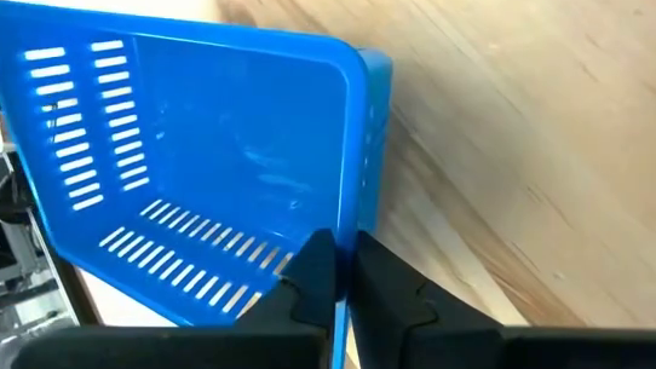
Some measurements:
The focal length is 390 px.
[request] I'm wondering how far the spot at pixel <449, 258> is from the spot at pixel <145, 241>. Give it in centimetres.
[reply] 13.8
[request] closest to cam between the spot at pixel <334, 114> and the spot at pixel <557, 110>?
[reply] spot at pixel <557, 110>
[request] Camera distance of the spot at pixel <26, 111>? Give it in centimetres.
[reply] 15.5
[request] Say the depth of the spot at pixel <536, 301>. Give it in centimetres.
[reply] 12.7
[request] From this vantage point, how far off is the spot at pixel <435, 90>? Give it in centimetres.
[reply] 13.2
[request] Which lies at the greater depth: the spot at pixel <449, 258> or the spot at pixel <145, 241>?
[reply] spot at pixel <145, 241>
